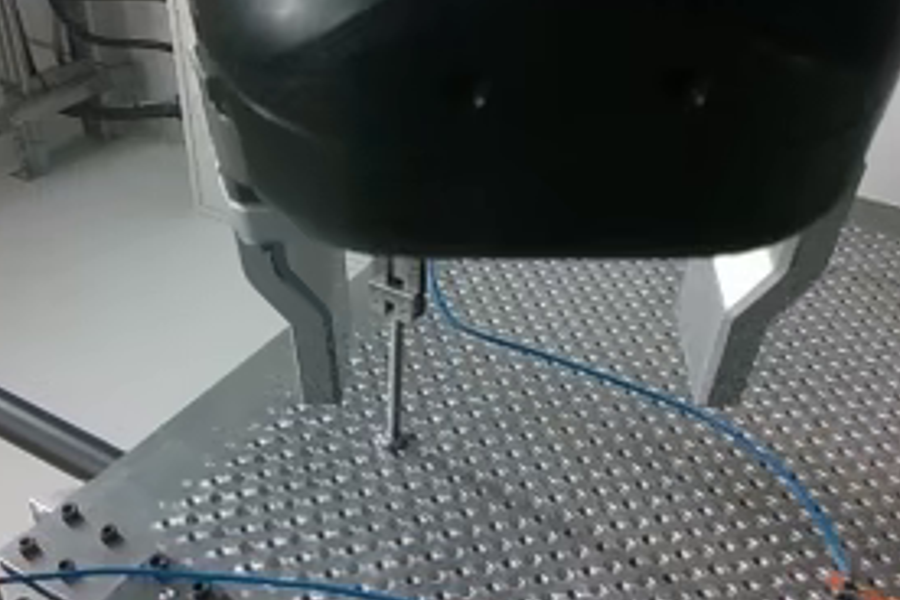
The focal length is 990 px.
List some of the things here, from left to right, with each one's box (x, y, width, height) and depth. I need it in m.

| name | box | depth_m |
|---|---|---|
| metal clamp fixture | [372, 258, 55, 195] | 0.557 |
| metal post | [385, 320, 26, 133] | 0.633 |

